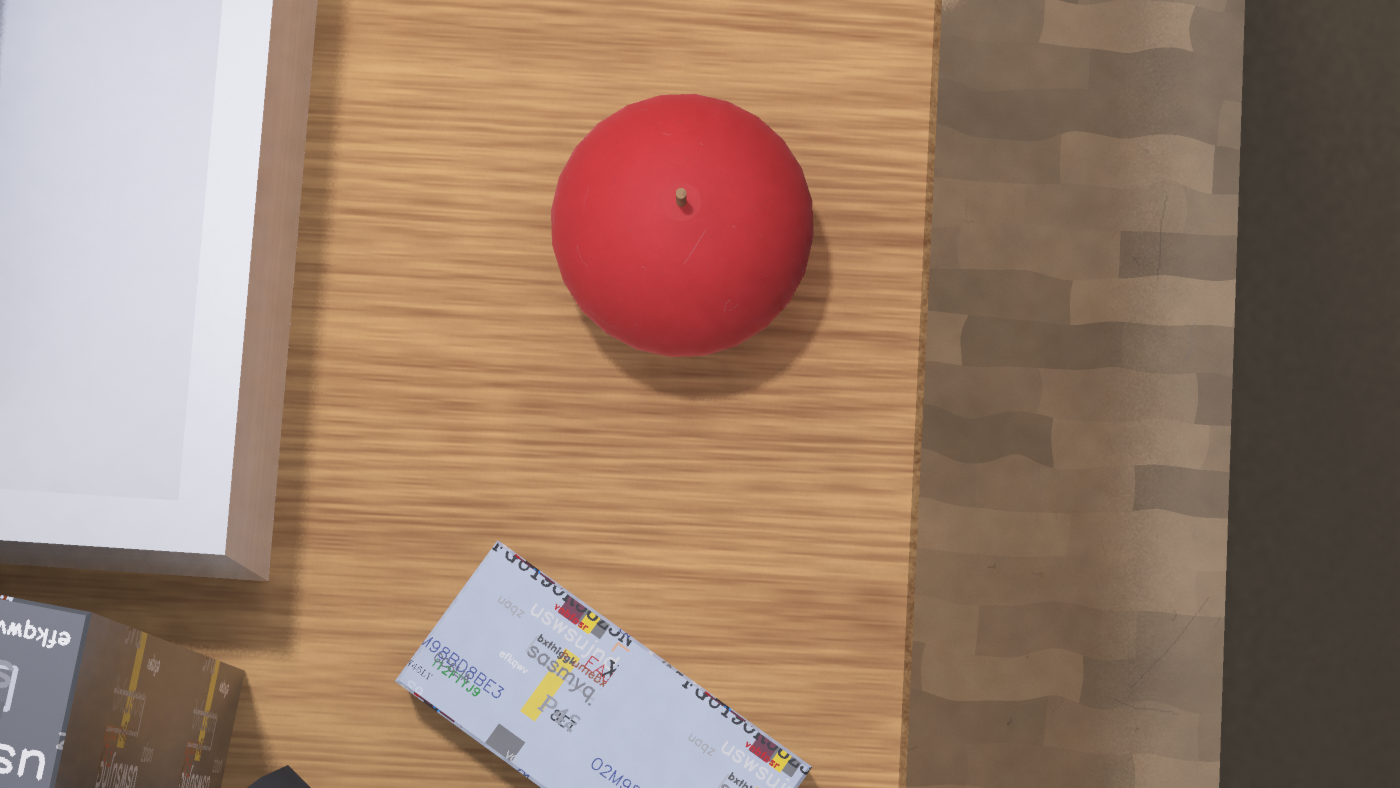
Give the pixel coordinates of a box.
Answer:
(580,693)

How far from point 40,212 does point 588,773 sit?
202mm

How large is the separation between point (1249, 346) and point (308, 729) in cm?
90.7

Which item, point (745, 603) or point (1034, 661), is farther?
point (1034, 661)

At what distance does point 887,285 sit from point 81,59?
0.701 feet

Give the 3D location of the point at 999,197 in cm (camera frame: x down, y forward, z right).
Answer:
(-10.2, 169.8, 15.6)

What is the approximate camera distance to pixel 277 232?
79.7 cm

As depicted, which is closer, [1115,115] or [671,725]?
[671,725]

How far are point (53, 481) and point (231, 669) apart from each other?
2.80 inches

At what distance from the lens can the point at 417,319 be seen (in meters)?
0.83

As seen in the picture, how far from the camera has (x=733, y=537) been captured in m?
0.82

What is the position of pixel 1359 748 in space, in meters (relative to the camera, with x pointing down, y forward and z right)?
(0.141, 1.303, 0.263)

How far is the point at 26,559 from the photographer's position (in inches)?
31.56

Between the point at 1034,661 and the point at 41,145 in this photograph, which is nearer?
the point at 41,145

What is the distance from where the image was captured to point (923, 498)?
1.68 metres

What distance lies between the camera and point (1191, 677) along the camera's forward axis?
166.4 centimetres

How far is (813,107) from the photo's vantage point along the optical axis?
0.84 m

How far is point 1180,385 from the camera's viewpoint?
5.527 ft
